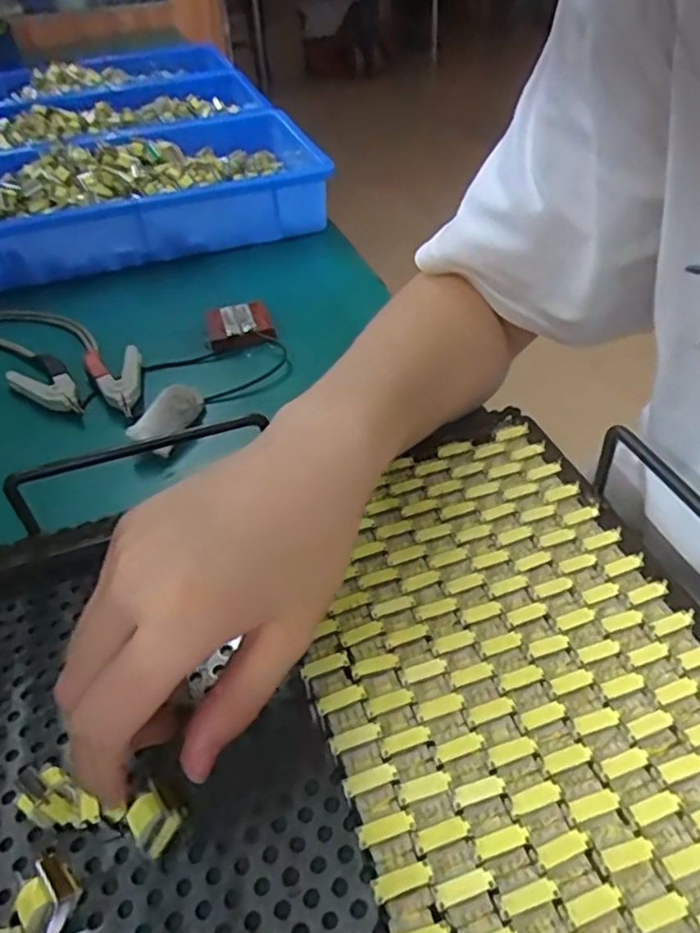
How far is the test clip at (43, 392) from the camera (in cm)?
45.9
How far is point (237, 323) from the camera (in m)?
0.491
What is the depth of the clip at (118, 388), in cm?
45.5
